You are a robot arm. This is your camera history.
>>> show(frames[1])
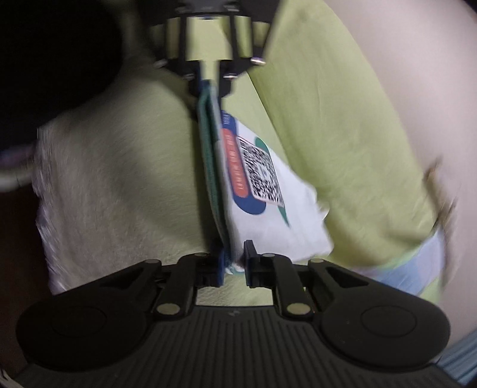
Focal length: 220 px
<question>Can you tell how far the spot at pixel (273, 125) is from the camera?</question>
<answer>669 mm.</answer>
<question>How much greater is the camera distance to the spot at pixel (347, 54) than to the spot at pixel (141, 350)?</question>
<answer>534 mm.</answer>
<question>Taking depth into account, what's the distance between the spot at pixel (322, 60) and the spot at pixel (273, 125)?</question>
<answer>290 mm.</answer>
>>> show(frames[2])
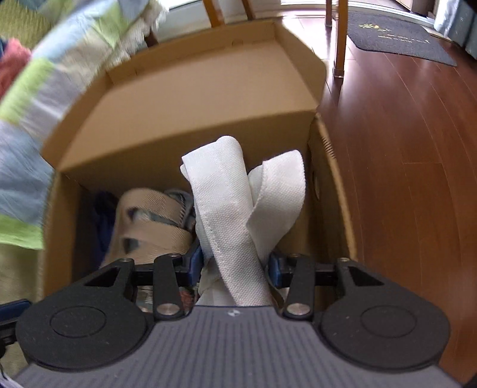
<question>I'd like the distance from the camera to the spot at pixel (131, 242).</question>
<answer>205 mm.</answer>
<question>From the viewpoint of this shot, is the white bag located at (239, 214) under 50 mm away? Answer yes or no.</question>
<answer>No.</answer>
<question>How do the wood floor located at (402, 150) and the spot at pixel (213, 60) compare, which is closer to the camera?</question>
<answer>The spot at pixel (213, 60).</answer>
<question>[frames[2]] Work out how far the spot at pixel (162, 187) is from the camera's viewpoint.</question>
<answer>272 mm.</answer>
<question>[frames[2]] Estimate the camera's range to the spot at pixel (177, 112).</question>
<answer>224 mm.</answer>
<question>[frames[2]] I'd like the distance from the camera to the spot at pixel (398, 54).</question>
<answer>517 mm.</answer>
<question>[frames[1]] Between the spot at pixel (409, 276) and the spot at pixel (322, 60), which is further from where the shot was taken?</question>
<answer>The spot at pixel (322, 60).</answer>
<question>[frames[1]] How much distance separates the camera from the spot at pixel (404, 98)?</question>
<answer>618 mm.</answer>
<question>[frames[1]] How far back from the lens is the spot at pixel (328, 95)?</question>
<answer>603 mm.</answer>
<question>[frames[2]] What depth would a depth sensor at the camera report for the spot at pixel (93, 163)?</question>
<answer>228 mm.</answer>
